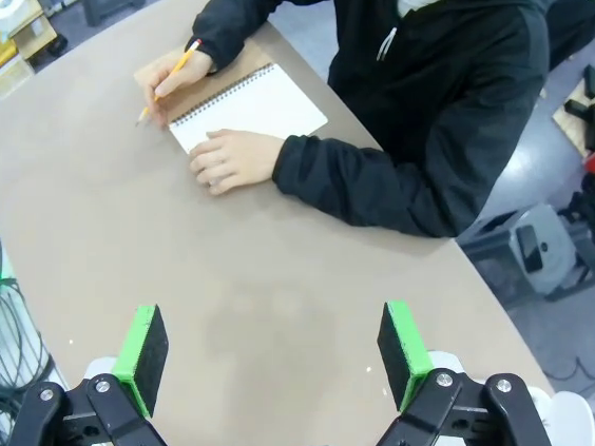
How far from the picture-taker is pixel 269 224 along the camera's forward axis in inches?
21.23

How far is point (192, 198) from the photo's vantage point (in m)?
0.542

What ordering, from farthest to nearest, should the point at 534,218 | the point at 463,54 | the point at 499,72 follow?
the point at 534,218
the point at 463,54
the point at 499,72

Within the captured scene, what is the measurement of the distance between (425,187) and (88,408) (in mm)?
477

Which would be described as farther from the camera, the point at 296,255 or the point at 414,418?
the point at 296,255

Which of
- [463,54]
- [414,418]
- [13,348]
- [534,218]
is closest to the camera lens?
[414,418]

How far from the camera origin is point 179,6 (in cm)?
64.6

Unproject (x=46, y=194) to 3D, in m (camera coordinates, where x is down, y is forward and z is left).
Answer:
(-0.045, 0.526, 0.402)

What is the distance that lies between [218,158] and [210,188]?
0.046 meters

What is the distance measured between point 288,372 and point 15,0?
6.326ft

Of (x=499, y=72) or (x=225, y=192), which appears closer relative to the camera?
(x=499, y=72)

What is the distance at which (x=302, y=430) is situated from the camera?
0.462 meters

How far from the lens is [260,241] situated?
20.91 inches

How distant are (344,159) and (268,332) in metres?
0.250

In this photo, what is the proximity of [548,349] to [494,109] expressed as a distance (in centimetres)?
147.0

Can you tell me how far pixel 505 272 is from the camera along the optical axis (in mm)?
1154

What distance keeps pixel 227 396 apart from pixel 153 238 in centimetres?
24.1

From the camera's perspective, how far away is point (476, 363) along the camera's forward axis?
503mm

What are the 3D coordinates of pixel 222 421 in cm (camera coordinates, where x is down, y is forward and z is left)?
(26.3, 45.9, 10.1)

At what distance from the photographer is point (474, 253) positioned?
1242mm

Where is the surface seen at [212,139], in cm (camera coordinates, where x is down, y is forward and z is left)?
(-11.5, 51.5, 11.7)

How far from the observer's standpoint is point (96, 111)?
1.875 ft

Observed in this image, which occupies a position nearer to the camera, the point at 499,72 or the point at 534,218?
the point at 499,72
